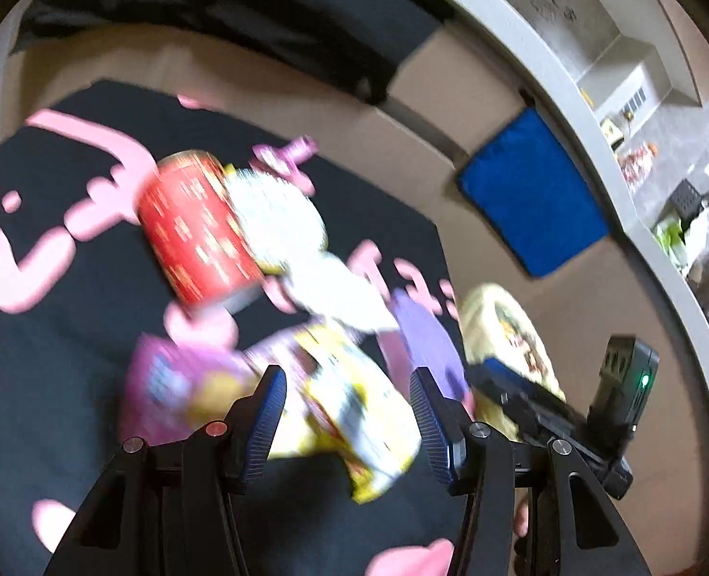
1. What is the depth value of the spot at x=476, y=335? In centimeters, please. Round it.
34
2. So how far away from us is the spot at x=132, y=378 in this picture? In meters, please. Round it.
0.12
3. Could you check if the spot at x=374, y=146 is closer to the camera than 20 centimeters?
No
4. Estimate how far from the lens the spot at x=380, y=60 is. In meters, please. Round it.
0.25
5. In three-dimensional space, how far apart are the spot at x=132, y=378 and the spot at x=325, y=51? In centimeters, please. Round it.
35
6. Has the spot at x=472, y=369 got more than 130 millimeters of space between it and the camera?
Yes
